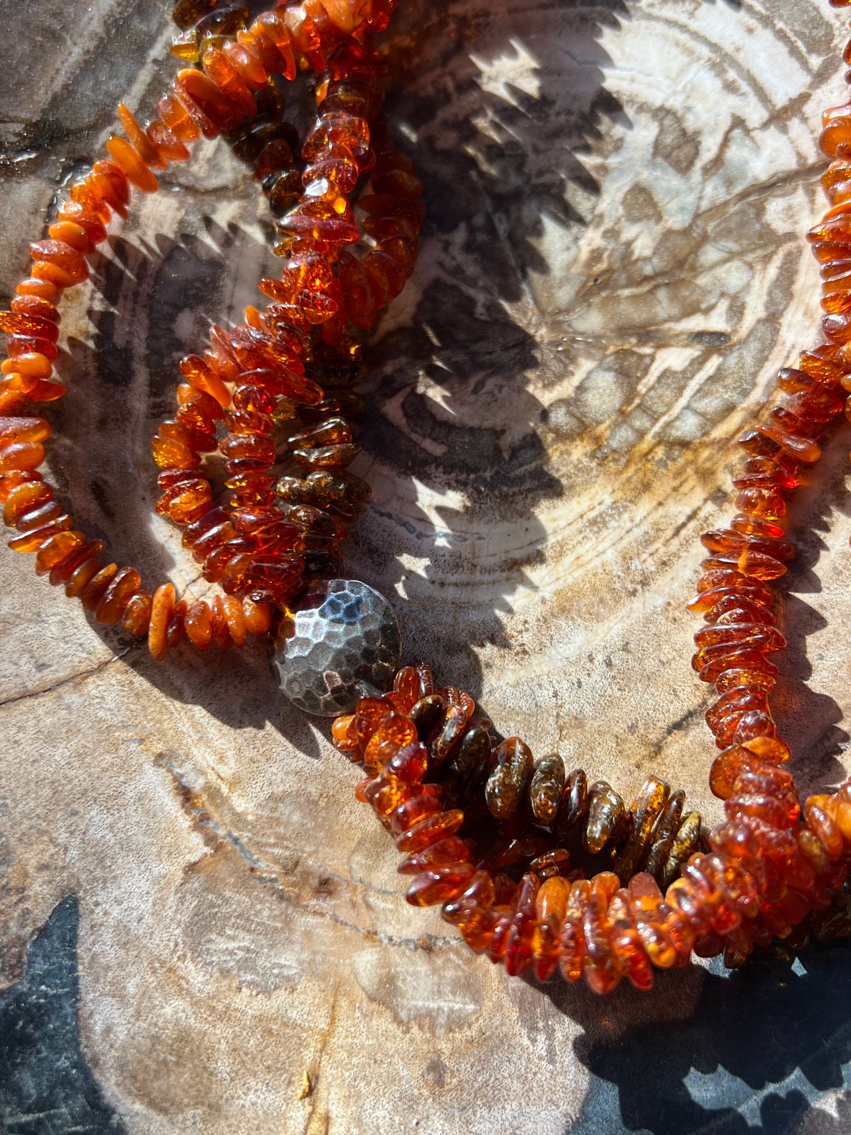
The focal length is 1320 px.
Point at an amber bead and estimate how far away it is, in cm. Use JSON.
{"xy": [599, 941], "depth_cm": 16.6}
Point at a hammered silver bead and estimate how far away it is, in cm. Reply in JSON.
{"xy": [336, 647], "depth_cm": 18.6}
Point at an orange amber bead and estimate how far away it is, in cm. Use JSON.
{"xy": [160, 620], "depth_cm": 18.8}
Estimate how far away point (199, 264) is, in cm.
20.7
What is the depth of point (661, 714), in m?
0.189
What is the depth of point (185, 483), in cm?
19.3
